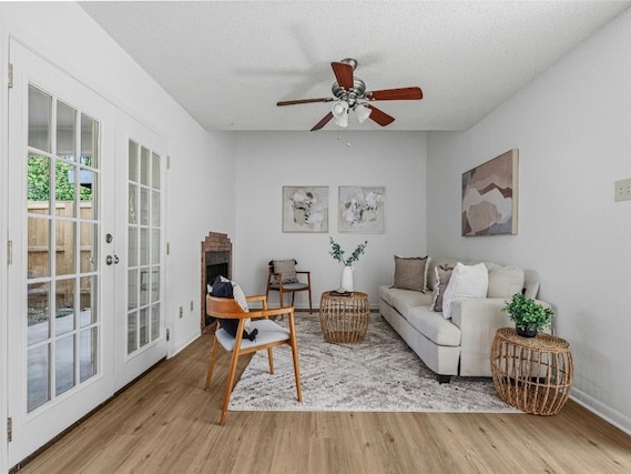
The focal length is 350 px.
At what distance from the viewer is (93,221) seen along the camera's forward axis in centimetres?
228

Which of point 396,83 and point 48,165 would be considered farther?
point 396,83

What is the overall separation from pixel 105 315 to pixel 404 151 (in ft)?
15.6

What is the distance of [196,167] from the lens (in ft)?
13.3

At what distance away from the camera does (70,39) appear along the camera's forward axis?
203 centimetres

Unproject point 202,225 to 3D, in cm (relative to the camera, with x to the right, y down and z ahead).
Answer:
(-133, -13, 423)

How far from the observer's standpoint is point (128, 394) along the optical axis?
2.54 metres

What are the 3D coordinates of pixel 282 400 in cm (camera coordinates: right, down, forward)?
(-22, 110, 241)

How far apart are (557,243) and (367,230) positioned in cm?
328

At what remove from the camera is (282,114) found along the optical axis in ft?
12.1

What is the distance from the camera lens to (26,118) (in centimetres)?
174

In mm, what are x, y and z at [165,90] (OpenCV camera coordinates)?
(-1316, -1292, 3184)

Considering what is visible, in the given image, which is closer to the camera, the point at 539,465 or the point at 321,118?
the point at 539,465

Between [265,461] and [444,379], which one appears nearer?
[265,461]

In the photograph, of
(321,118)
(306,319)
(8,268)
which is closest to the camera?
(8,268)

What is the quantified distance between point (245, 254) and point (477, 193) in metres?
3.59

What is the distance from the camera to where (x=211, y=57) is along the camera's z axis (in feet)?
8.46

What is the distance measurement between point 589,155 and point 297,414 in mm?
2520

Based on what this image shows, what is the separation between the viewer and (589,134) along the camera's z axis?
2.26 m

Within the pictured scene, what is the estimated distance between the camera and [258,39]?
7.66 feet

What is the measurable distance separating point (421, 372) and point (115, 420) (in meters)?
2.20

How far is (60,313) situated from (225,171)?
3.48 meters

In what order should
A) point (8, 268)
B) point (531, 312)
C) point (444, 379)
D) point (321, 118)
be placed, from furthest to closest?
point (321, 118), point (444, 379), point (531, 312), point (8, 268)
